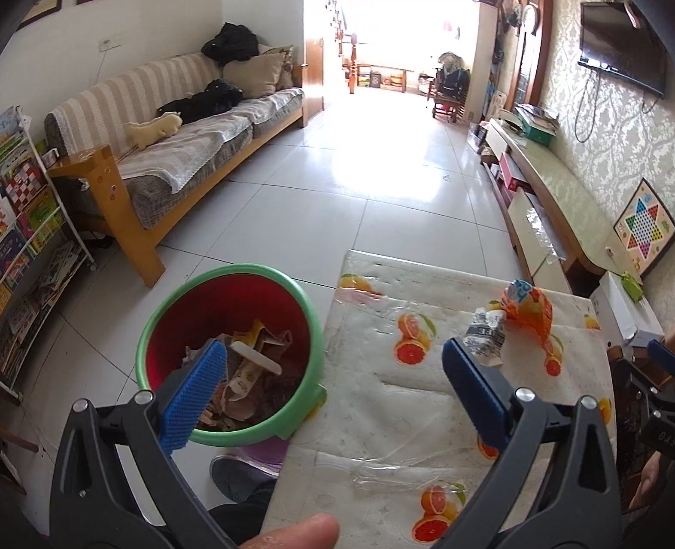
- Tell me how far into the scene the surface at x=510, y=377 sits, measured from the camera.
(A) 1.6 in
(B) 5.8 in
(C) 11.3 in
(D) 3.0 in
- C
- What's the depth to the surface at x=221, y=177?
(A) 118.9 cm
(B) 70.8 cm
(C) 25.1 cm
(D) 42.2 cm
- A
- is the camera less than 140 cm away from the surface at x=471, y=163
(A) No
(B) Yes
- A
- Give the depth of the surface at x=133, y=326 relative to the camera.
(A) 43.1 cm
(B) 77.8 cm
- B
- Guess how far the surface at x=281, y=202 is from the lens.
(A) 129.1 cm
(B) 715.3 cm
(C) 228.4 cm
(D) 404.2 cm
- A
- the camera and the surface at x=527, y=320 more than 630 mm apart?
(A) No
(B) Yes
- A
